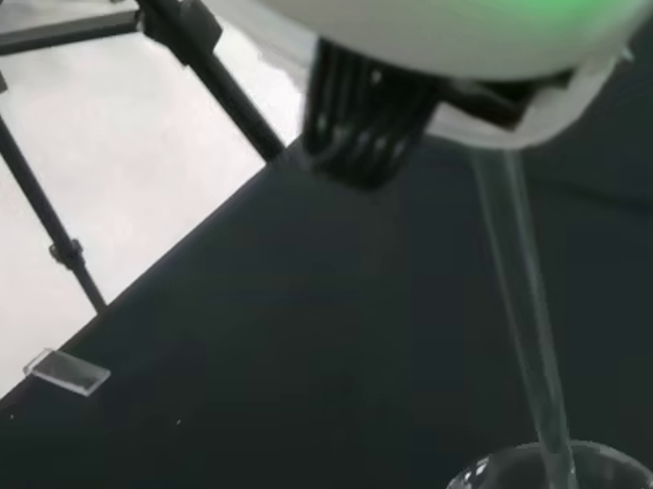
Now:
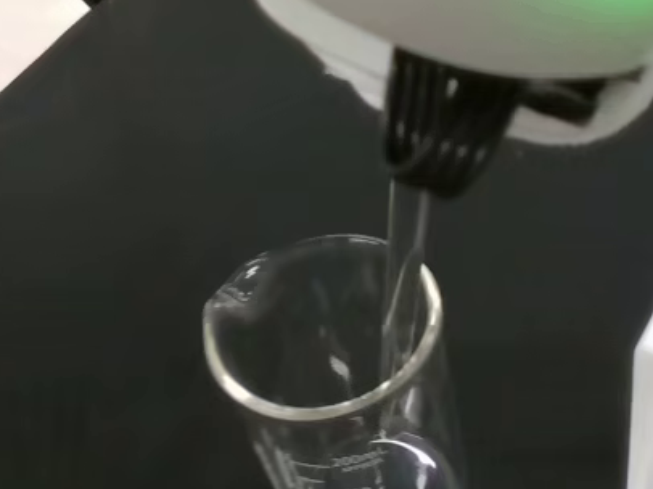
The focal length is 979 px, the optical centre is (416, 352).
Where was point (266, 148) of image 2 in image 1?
[438, 313]
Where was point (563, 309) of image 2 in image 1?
out of view
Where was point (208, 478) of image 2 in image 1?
out of view
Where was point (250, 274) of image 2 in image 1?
[479, 471]
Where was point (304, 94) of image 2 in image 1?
[473, 262]
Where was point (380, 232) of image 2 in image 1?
[553, 407]
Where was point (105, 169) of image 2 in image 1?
[284, 320]
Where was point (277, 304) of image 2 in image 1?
out of view
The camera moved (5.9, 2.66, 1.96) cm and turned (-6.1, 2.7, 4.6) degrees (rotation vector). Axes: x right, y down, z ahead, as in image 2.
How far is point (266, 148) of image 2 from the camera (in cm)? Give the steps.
Match in image 1: (438, 313)
Lens distortion: small
Corrected for the turn = (438, 313) rotated by (6.1, -2.7, -4.6) degrees = (384, 208)
Parallax in x = 384 - 266 = 118 px
Pixels from centre = 384 - 416 = -32 px
Depth = (focal length · move right - pixels from centre · move ahead) / parallax = (979 · 5.9 - (-32) · 1.96) / 118 = (5776.1 - (-62.72)) / 118 = 5838.82 / 118 = 49.5 cm
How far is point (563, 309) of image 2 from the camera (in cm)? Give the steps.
Match in image 1: out of view, so can't triangulate
Depth by eye ≈ 39.8 cm
